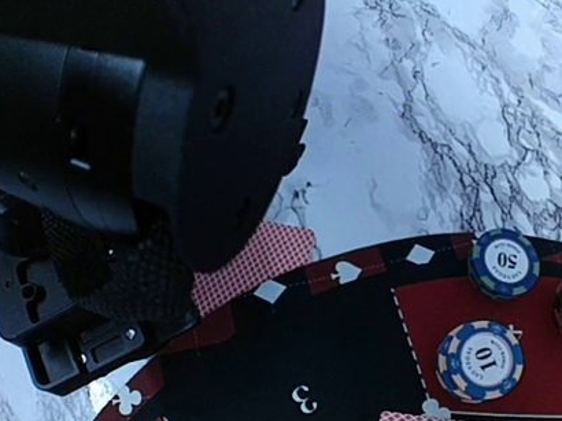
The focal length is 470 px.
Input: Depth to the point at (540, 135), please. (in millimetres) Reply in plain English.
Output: In this image, the depth of the point at (540, 135) is roughly 297 millimetres.
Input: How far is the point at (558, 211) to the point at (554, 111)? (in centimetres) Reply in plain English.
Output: A string stretched from the point at (558, 211) to the point at (554, 111) would measure 9.1 centimetres.
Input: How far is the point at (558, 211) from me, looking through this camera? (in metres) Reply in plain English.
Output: The point at (558, 211) is at a depth of 0.264 metres.
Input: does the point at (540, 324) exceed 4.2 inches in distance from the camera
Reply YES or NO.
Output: YES
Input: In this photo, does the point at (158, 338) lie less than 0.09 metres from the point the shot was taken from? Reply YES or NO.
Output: NO
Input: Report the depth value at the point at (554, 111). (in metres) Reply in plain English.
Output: From the lens, the point at (554, 111) is about 0.308 metres away.
